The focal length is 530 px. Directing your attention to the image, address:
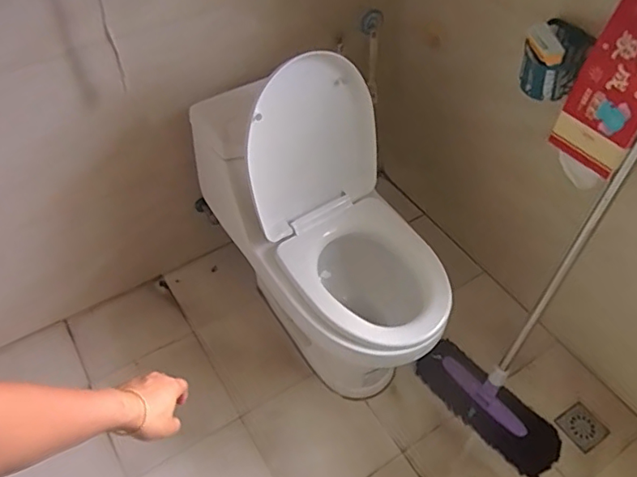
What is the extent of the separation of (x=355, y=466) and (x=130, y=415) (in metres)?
0.98

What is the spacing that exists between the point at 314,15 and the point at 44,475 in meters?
1.32

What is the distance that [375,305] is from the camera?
1451 mm

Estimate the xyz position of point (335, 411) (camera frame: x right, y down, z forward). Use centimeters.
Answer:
(4.7, 46.6, 145.6)

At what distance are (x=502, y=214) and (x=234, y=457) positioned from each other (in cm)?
112.2

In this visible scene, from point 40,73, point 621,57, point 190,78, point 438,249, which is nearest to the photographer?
point 621,57

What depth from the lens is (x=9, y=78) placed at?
1.15 metres

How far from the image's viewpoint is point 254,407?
4.837ft

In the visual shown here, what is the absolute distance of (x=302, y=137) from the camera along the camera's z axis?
1.21m

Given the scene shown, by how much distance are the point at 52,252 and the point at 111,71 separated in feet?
2.02

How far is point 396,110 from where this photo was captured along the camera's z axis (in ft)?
5.93

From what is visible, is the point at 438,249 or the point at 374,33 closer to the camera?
the point at 374,33

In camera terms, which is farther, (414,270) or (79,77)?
(414,270)

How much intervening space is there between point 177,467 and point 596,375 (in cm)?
120.0

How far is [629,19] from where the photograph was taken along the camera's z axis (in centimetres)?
98.5

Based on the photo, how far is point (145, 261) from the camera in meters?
1.70

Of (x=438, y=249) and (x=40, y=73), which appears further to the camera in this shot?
(x=438, y=249)

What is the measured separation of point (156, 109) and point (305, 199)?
1.441 feet

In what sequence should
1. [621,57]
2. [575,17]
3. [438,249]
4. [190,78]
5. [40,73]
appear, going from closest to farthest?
[621,57] < [40,73] < [190,78] < [575,17] < [438,249]

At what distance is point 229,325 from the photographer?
64.76 inches

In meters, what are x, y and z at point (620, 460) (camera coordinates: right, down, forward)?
(0.797, 0.585, 1.423)

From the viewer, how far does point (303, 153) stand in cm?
122.9

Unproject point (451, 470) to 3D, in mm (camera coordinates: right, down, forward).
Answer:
(341, 594, 1385)
